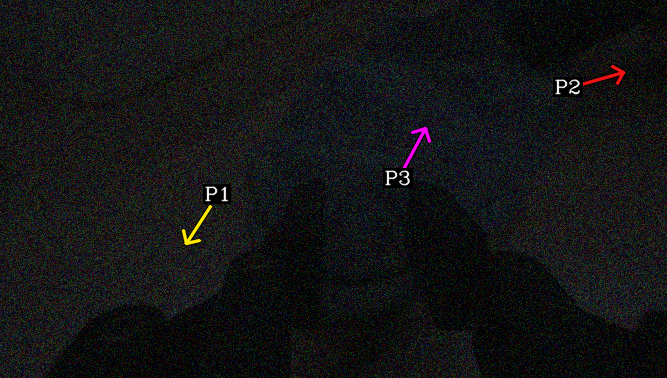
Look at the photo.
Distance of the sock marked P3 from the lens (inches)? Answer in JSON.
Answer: {"estimate_in": 5.0}
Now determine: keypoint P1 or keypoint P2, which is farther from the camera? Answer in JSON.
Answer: {"estimate": "keypoint P2"}
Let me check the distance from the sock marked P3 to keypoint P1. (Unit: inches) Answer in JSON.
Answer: {"estimate_in": 3.7}
